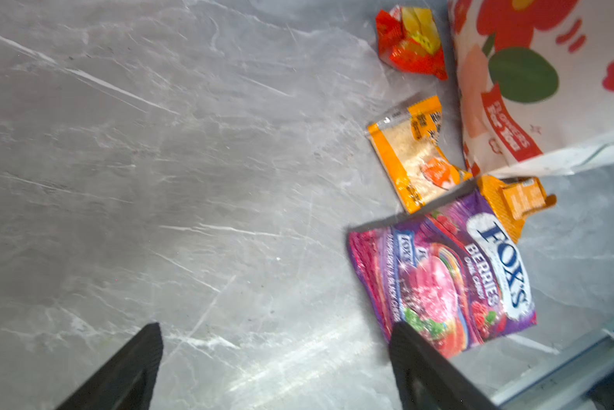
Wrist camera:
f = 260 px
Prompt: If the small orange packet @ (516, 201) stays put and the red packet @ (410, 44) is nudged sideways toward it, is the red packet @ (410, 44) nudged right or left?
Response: right

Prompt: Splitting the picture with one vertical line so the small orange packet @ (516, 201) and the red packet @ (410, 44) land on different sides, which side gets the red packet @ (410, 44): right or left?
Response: left

